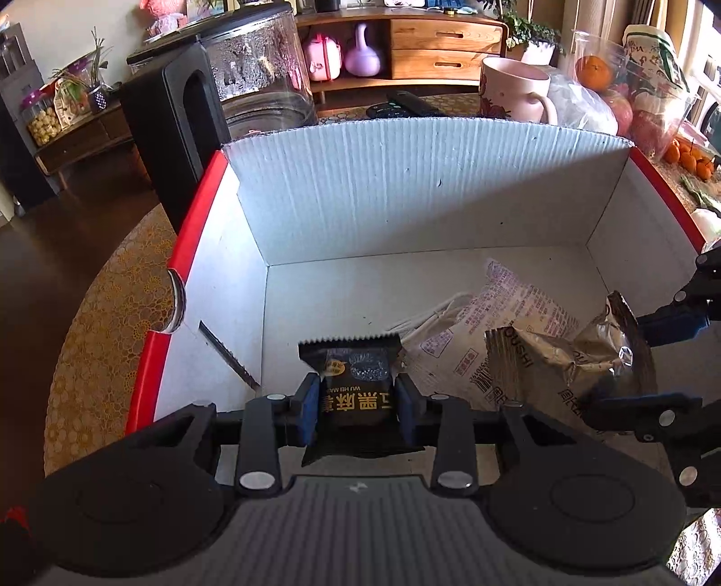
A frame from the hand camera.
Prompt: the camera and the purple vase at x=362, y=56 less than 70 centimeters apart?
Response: no

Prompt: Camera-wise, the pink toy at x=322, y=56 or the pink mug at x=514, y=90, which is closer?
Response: pink mug

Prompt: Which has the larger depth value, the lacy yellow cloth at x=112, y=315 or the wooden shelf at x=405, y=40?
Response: wooden shelf

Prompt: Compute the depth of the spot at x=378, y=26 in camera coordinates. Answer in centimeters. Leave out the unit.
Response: 108.7

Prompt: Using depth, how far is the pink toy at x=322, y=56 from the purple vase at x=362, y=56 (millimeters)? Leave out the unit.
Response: 173

